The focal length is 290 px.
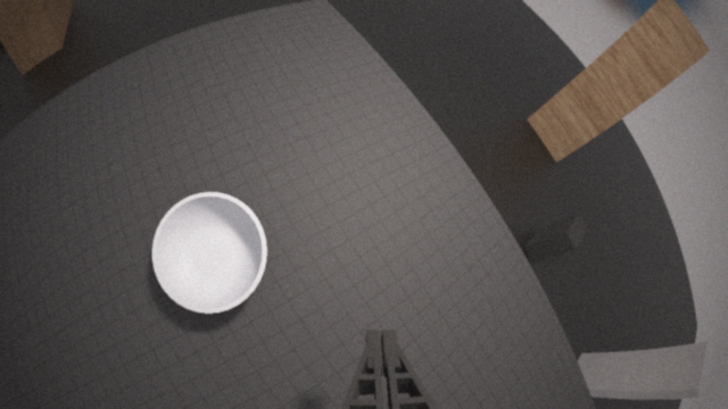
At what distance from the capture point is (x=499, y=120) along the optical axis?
5.165 feet

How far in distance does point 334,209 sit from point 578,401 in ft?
1.308

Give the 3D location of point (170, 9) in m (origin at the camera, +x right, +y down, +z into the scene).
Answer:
(-1.230, -1.237, 1.217)

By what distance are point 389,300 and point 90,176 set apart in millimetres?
301

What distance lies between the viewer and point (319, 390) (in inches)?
7.25

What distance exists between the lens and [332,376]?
191mm

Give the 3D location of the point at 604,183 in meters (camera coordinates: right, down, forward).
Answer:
(2.032, -0.178, 1.812)

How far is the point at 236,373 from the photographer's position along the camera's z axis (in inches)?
6.76

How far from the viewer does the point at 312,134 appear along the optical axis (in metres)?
0.260

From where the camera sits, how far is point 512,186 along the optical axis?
1.400 metres

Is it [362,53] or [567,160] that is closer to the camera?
[362,53]

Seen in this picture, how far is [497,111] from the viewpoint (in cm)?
160.3

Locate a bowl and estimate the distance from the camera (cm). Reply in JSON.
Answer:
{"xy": [209, 252], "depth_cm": 19.5}

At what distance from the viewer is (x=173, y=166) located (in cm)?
21.1

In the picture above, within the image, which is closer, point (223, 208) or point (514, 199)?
point (223, 208)

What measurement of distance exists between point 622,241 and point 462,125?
5.780 ft

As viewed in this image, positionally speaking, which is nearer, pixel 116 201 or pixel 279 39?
pixel 116 201

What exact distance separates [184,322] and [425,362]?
0.197m
